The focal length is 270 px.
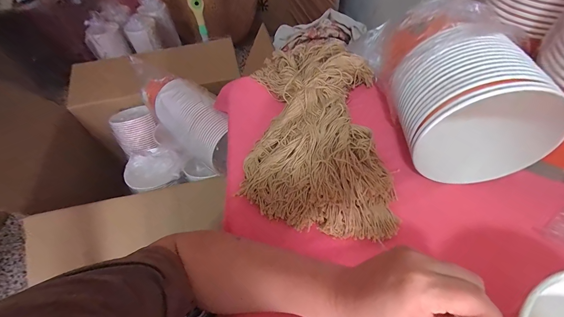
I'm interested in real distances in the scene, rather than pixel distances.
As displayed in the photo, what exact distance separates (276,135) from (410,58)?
226 millimetres

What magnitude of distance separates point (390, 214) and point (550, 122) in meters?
0.232

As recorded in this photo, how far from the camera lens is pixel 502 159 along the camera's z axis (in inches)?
14.76

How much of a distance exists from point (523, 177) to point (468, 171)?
82mm

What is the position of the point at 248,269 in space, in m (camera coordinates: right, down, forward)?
(-0.034, 0.111, 0.270)

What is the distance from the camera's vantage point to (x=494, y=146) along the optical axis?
382mm

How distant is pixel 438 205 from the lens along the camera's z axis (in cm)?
38.1

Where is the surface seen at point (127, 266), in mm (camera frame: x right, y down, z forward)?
(-142, 99, 246)

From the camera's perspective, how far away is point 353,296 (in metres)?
0.213

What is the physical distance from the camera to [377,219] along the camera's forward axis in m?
0.355

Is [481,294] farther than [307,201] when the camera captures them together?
No

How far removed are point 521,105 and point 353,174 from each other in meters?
0.246

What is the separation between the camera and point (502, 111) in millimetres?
379

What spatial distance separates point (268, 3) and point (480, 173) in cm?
239.8

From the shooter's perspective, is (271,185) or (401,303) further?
(271,185)

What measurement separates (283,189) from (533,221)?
0.334 metres

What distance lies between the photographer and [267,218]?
0.374 meters

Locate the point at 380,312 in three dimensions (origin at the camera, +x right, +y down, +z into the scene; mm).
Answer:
(73, 113, 198)

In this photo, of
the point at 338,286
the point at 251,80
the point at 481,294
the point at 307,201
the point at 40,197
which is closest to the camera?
the point at 481,294

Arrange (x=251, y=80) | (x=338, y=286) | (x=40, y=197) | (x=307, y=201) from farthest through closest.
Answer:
1. (x=40, y=197)
2. (x=251, y=80)
3. (x=307, y=201)
4. (x=338, y=286)

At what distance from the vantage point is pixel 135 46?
6.697ft

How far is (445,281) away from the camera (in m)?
0.182

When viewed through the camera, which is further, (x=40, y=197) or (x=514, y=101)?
(x=40, y=197)
